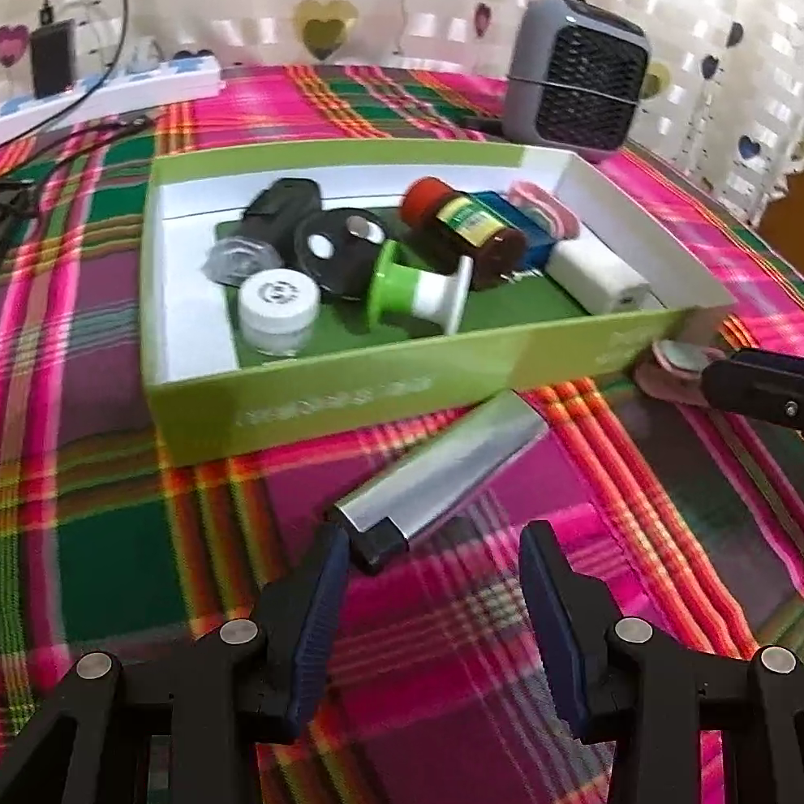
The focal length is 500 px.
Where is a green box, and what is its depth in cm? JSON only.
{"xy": [432, 383], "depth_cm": 15.0}
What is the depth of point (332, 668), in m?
0.11
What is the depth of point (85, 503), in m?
0.12
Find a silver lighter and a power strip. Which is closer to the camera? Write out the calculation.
Silver lighter: pixel (440, 472), depth ≈ 14.2 cm
Power strip: pixel (107, 99), depth ≈ 28.7 cm
Comparison: 14.2 < 28.7
Answer: silver lighter
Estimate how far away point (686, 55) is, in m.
0.55
